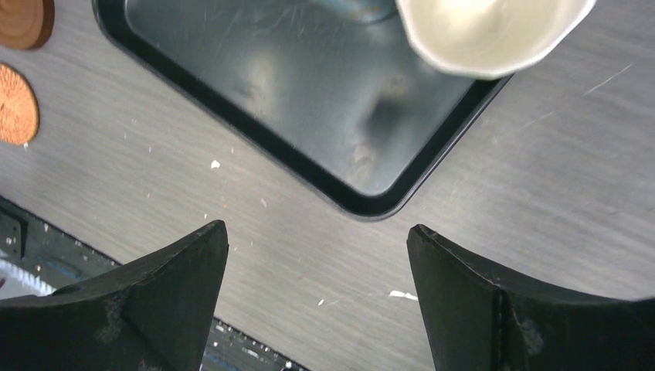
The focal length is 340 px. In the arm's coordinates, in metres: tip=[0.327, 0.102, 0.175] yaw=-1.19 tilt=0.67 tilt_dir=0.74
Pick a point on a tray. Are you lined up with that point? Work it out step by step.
Tray: pixel (317, 81)
Spot straight below the gripper: (368, 165)
Offset right in the image: about -0.046 m
Offset up in the image: about 0.072 m
Image right, in the arm's axes = (cos(yaw), sin(yaw)) = (cos(-1.19), sin(-1.19)) = (0.372, -0.928)
Image up, in the arm's axes = (-sin(yaw), cos(yaw)) = (0.928, 0.372)
Move = offset right * image right + offset up * image up = -0.046 * (0.372, -0.928) + 0.072 * (0.928, 0.372) = (0.050, 0.069) m
Goal = tip + move = (0.327, 0.102) + (0.050, 0.069) = (0.377, 0.171) m
Distance to move = sqrt(0.050^2 + 0.069^2) = 0.085 m
Lined up (within 0.02 m)? 0.085 >= 0.02, so no
